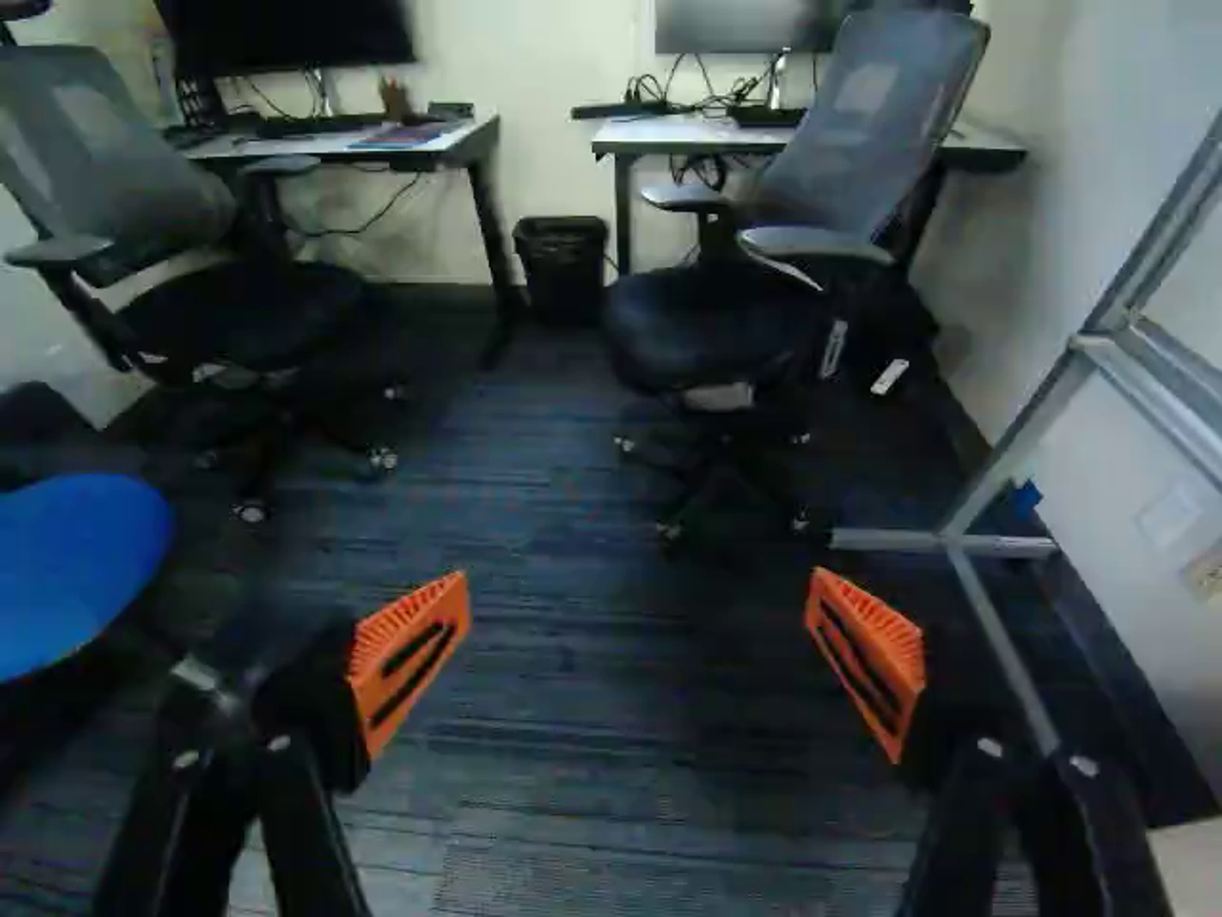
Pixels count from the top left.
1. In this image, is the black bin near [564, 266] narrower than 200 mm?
no
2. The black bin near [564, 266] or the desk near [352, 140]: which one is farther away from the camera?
the black bin
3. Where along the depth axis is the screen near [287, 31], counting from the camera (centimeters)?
140.7 cm
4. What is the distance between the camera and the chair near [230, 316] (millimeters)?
1088 mm
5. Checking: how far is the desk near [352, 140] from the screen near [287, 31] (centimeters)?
45.3 cm
